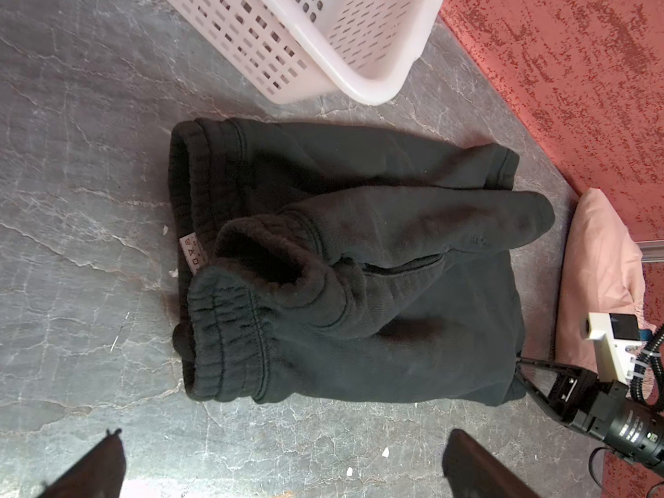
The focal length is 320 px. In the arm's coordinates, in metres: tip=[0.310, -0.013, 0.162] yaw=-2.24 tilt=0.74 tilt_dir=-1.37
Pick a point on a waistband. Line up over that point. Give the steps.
Waistband: at (227, 338)
Going straight down, the gripper lands at: (169, 359)
Offset right in the image ≈ 0.021 m
Offset up in the image ≈ 0.018 m
Image right, in the arm's axes = (cos(yaw), sin(yaw)) = (cos(-2.24), sin(-2.24)) = (-0.620, -0.784)
Image up, in the arm's axes = (-sin(yaw), cos(yaw)) = (0.784, -0.620)
Move = offset right × image right + offset up × image up = 0.021 × (-0.620, -0.784) + 0.018 × (0.784, -0.620) = (0.001, -0.028) m
New position = tip + move = (0.310, -0.013) + (0.001, -0.028) = (0.311, -0.041) m
Length of the move = √(0.001² + (-0.028)²) = 0.028 m
Already lined up (within 0.02 m)? 0.028 ≥ 0.02, so no
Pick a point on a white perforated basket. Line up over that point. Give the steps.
White perforated basket: at (325, 69)
Going straight down, the gripper lands at: (169, 359)
Offset right in the image ≈ 0.056 m
Offset up in the image ≈ 0.155 m
Image right, in the arm's axes = (cos(yaw), sin(yaw)) = (cos(-2.24), sin(-2.24)) = (-0.620, -0.784)
Image up, in the arm's axes = (-sin(yaw), cos(yaw)) = (0.784, -0.620)
Move = offset right × image right + offset up × image up = 0.056 × (-0.620, -0.784) + 0.155 × (0.784, -0.620) = (0.087, -0.140) m
New position = tip + move = (0.310, -0.013) + (0.087, -0.140) = (0.397, -0.153) m
Length of the move = √(0.087² + (-0.140)²) = 0.165 m
Already lined up (within 0.02 m)? 0.165 ≥ 0.02, so no
